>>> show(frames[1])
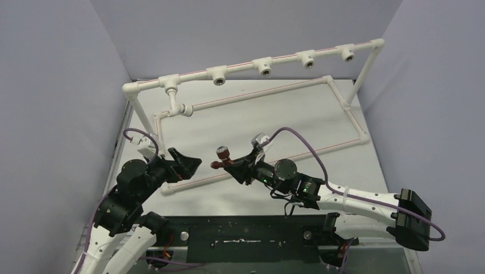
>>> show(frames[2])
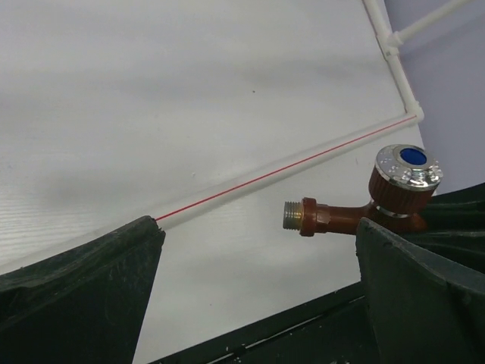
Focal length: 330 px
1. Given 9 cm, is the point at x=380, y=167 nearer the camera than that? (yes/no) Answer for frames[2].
No.
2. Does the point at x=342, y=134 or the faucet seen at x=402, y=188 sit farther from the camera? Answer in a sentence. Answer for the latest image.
The point at x=342, y=134 is the more distant one.
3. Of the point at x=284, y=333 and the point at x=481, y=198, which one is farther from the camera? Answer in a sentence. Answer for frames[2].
The more distant is the point at x=284, y=333.
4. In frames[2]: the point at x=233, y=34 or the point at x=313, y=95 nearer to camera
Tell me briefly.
The point at x=233, y=34, by the look of it.
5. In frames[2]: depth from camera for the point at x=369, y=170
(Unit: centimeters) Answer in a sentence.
The depth is 63.6 cm.
